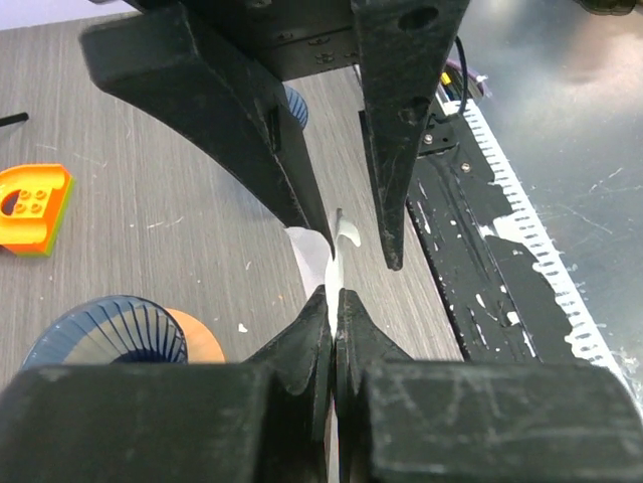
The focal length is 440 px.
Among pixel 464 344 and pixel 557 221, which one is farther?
pixel 557 221

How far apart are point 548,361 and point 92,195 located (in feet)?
1.631

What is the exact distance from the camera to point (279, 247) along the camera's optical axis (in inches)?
17.79

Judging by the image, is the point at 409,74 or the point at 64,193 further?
the point at 64,193

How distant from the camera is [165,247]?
457mm

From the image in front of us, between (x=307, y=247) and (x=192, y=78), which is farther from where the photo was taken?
(x=307, y=247)

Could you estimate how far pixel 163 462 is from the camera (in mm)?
30

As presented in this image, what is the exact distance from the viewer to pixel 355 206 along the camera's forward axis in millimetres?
471

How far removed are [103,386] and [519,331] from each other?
423 mm

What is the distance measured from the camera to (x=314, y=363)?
8.2cm

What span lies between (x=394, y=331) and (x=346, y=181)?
177 millimetres

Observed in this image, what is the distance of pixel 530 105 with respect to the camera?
530mm

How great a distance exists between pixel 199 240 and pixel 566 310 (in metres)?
0.371

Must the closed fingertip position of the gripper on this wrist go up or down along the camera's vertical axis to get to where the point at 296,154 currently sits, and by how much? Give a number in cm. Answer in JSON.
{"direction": "up", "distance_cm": 4.8}

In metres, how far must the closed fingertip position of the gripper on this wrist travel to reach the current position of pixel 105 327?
0.199

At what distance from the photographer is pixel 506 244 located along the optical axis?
0.439m

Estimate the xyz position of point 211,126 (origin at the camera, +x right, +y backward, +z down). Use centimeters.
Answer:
(-2.6, -10.5, -2.8)

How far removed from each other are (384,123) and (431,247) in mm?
347

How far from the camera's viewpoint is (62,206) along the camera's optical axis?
1.569 feet

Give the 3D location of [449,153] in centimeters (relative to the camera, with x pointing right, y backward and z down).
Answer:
(14.9, -49.8, -10.2)

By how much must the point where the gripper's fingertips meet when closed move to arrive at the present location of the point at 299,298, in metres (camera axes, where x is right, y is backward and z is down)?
(-0.025, -0.275, 0.036)

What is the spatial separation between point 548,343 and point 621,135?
0.291 meters

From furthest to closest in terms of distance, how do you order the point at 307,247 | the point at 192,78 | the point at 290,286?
the point at 290,286 > the point at 307,247 > the point at 192,78

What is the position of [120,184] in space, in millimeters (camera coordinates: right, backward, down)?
(-226, -498, -64)

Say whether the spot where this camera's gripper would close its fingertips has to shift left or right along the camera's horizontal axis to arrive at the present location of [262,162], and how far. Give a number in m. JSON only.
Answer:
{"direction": "left", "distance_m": 0.021}

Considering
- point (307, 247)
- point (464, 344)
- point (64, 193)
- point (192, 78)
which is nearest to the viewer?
point (192, 78)

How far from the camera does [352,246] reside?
0.448 meters
